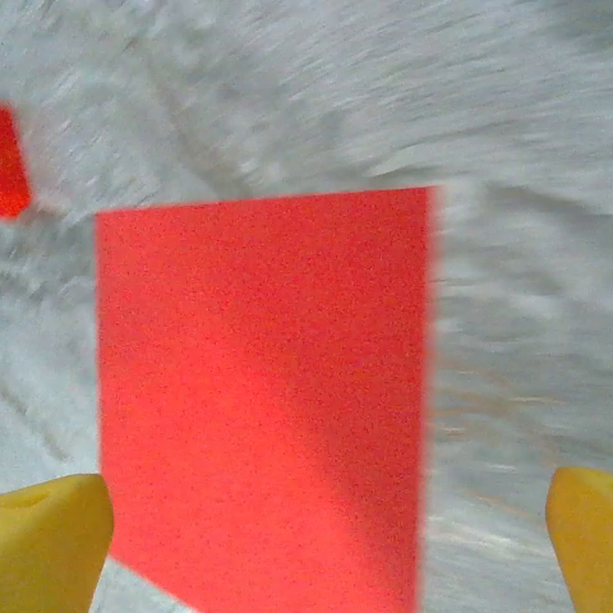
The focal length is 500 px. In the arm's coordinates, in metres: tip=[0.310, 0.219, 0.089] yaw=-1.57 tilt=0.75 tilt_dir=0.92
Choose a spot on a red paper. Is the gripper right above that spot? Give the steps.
Red paper: pixel (262, 322)
Going straight down, the gripper lands at: (472, 418)
Gap right in the picture ≈ -0.084 m
Gap up in the picture ≈ 0.029 m
Picture right, in the arm's axes = (cos(yaw), sin(yaw)) = (cos(-1.57), sin(-1.57)) = (0.001, -1.000)
Picture up, in the arm's axes = (-sin(yaw), cos(yaw)) = (1.000, 0.001)
Move = gap right × picture right + gap up × picture up = -0.084 × (0.001, -1.000) + 0.029 × (1.000, 0.001) = (0.029, 0.084) m
Goal = tip + move = (0.310, 0.219) + (0.029, 0.084) = (0.339, 0.303) m
Distance to move = √(0.029² + 0.084²) = 0.089 m
Lined up (within 0.02 m)? 0.089 ≥ 0.02, so no
